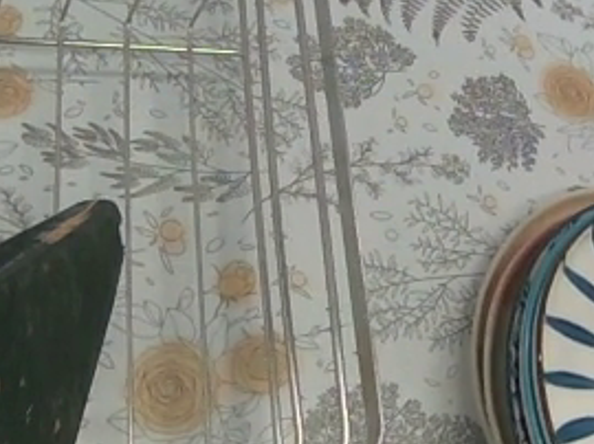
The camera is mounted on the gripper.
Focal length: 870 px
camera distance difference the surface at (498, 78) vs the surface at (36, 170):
86 mm
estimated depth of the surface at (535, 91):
497 mm
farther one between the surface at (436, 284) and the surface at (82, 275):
the surface at (436, 284)
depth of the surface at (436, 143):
466 mm
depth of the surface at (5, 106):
414 mm
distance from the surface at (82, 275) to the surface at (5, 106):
300 mm
